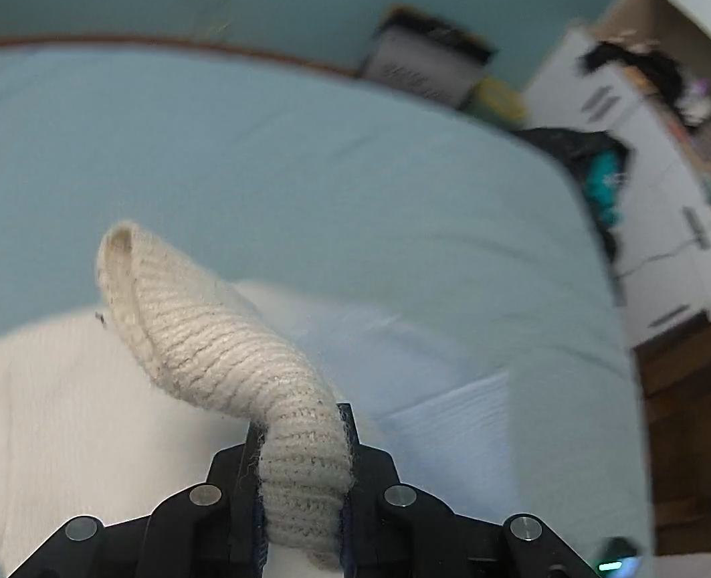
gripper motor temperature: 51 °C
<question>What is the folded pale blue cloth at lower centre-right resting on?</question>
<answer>the blue-green sheet</answer>
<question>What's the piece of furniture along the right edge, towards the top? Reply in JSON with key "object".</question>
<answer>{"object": "white chest of drawers"}</answer>
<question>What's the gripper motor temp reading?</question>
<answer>51 °C</answer>
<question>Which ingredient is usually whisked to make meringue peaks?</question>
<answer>egg whites</answer>
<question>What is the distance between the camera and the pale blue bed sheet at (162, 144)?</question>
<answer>43.8 cm</answer>
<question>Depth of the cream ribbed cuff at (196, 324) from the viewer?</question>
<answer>10.0 cm</answer>
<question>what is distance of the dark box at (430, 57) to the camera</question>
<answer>128.7 cm</answer>
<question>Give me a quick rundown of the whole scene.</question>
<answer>A black gripper is holding a cream ribbed knit piece above a surface covered with a blue-green sheet. White and pale blue cloths lie on the sheet below it. Behind are a box, a dark bag-like item and white drawers with clutter on top.</answer>
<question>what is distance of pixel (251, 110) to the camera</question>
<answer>52.3 cm</answer>
